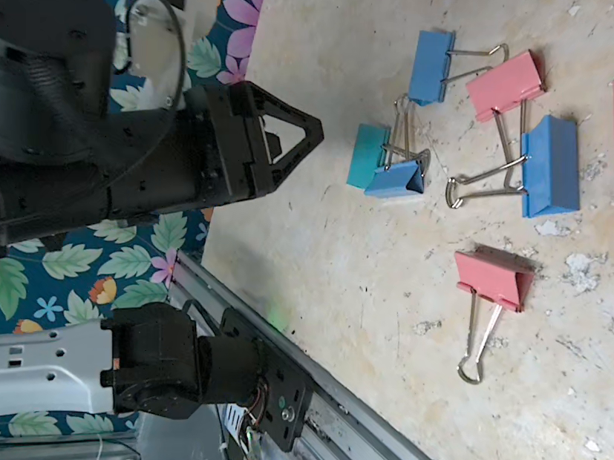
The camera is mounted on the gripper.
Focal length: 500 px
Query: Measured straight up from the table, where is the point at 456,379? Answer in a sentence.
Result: Its height is 0.0 inches.
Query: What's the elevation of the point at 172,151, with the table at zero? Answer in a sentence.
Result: It's 7.2 inches up.
